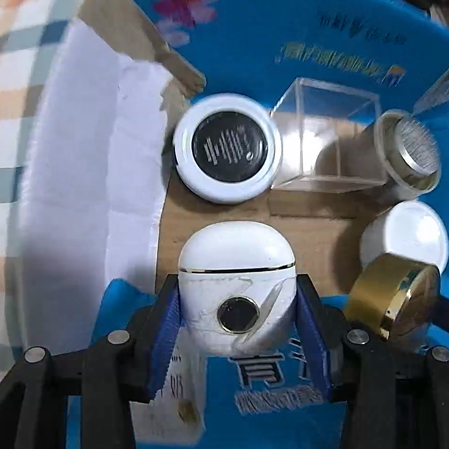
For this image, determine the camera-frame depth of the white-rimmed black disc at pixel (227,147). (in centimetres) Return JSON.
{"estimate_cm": 18.8}

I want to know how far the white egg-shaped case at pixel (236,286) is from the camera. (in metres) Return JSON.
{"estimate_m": 0.104}

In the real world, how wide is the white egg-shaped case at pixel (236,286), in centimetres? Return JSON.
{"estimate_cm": 4.5}

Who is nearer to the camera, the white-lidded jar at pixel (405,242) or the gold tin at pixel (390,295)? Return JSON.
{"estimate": "gold tin"}

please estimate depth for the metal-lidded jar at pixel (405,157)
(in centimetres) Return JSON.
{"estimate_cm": 17.9}

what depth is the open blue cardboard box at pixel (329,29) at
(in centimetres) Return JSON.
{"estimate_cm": 16.2}

